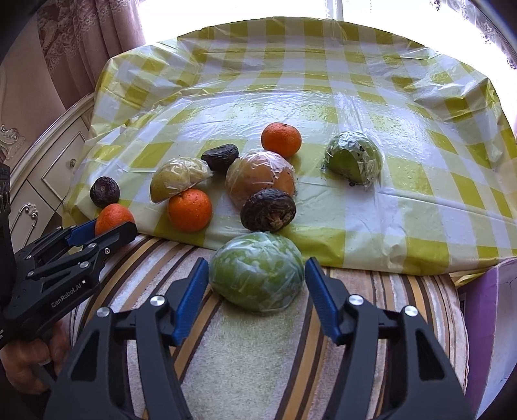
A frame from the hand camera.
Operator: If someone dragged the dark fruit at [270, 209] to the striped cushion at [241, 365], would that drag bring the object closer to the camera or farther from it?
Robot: closer
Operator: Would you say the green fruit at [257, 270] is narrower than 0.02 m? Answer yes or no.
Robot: no
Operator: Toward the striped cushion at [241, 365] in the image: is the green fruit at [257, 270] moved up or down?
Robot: down
